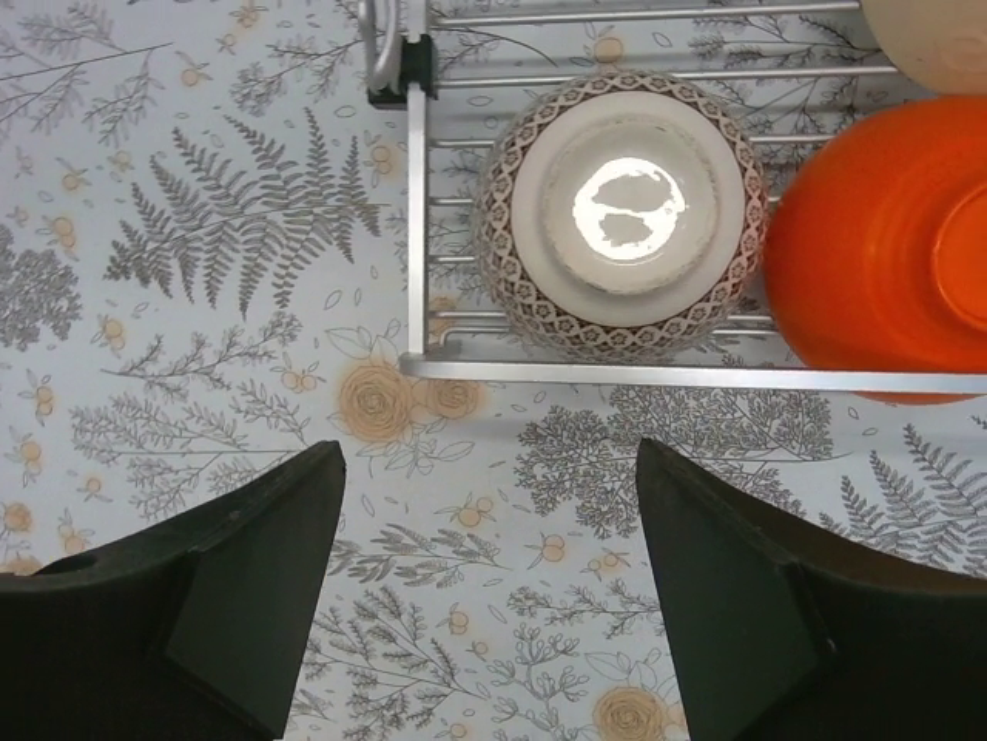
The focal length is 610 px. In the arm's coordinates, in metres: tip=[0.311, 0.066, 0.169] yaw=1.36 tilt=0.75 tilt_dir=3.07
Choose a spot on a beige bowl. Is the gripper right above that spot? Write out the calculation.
Beige bowl: at (933, 39)
Going straight down, the gripper lands at: (534, 374)
Gap right in the picture ≈ 0.138 m
Gap up in the picture ≈ 0.125 m
Picture right, in the arm's axes = (cos(yaw), sin(yaw)) = (cos(1.36), sin(1.36)) = (0.209, 0.978)
Picture up, in the arm's axes = (-sin(yaw), cos(yaw)) = (-0.978, 0.209)
Move = gap right · picture right + gap up · picture up = 0.138 · (0.209, 0.978) + 0.125 · (-0.978, 0.209) = (-0.093, 0.161) m
Target = tip + move = (0.311, 0.066) + (-0.093, 0.161) = (0.218, 0.227) m
Distance to move = √((-0.093)² + 0.161²) = 0.186 m
Lined up (within 0.02 m)? 0.186 ≥ 0.02, so no
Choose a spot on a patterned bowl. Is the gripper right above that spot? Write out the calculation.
Patterned bowl: at (622, 207)
Going straight down, the gripper lands at: (534, 374)
Gap right in the picture ≈ 0.033 m
Gap up in the picture ≈ 0.065 m
Picture right, in the arm's axes = (cos(yaw), sin(yaw)) = (cos(1.36), sin(1.36)) = (0.209, 0.978)
Picture up, in the arm's axes = (-sin(yaw), cos(yaw)) = (-0.978, 0.209)
Move = gap right · picture right + gap up · picture up = 0.033 · (0.209, 0.978) + 0.065 · (-0.978, 0.209) = (-0.057, 0.046) m
Target = tip + move = (0.311, 0.066) + (-0.057, 0.046) = (0.254, 0.112) m
Distance to move = √((-0.057)² + 0.046²) = 0.073 m
Lined up (within 0.02 m)? 0.073 ≥ 0.02, so no
